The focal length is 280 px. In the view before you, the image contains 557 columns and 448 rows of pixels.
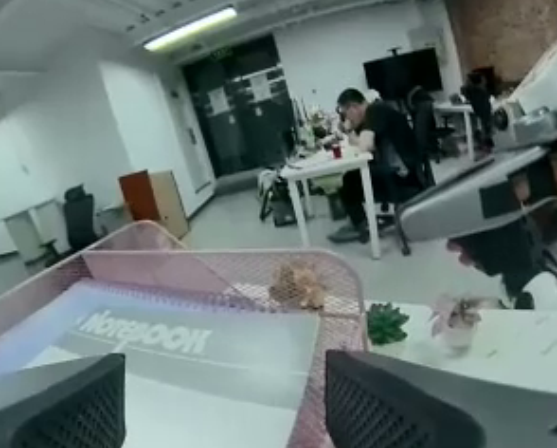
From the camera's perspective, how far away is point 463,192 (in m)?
0.166

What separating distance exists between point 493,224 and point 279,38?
5.229 meters

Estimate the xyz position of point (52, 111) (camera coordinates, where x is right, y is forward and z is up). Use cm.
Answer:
(-276.5, 271.0, 141.8)

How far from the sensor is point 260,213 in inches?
137.93

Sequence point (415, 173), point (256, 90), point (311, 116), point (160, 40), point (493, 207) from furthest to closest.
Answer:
point (256, 90) > point (311, 116) > point (160, 40) > point (415, 173) > point (493, 207)

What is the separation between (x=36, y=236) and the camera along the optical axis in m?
3.067

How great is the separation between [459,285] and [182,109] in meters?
4.578

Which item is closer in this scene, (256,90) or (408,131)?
(408,131)

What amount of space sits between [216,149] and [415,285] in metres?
4.359

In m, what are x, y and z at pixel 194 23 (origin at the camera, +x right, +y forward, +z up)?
(-0.864, 2.646, 2.217)

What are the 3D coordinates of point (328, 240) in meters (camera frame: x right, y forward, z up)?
(0.454, 2.587, -0.146)

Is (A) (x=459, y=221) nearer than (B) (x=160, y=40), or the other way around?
(A) (x=459, y=221)

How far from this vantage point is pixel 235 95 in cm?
480.5

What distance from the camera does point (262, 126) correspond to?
5.004m

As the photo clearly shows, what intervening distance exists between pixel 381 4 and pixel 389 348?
5.437m

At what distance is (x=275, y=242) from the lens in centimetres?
289.9

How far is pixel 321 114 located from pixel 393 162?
6.956 ft

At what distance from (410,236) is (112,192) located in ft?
11.669

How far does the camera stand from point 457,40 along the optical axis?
3822mm

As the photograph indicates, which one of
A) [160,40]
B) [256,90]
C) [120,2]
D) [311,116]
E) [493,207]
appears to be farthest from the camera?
[256,90]

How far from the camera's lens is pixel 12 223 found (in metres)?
2.810

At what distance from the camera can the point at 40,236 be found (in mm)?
3104

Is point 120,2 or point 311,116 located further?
point 311,116
